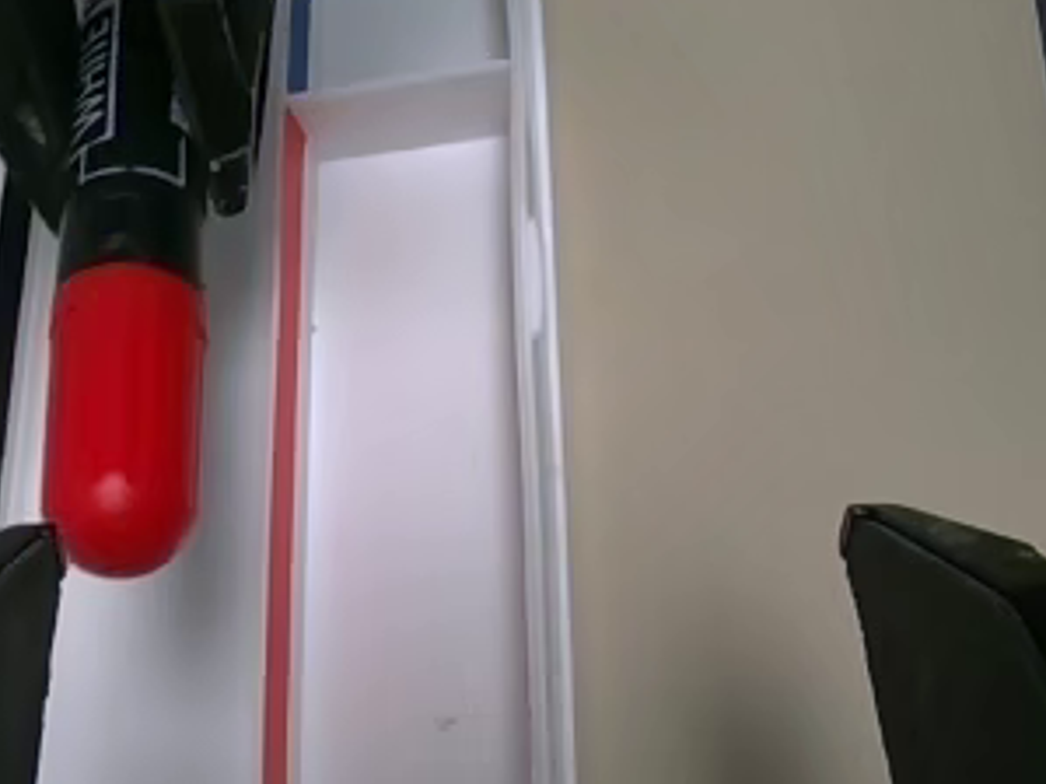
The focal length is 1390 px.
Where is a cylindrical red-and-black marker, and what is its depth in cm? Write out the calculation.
Location: (127, 281)
Edges: (66, 195), (199, 202)
Size in the image = √((199 - 66)² + (202 - 195)²) = 133 px
Real size ≈ 1.6 cm
Distance from the camera = focal length × real size / size in the image = 1390 × 1.6 / 133 = 16.7 cm
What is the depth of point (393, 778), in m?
0.182
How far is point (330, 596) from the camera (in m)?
0.194
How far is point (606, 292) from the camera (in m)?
0.205
